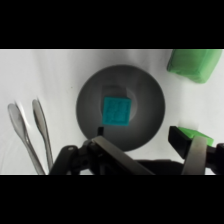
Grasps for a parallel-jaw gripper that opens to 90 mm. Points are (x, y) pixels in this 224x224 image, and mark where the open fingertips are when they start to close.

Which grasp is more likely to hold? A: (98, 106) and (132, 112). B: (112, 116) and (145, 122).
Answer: A

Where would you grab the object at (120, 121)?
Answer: [[98, 107], [132, 110]]

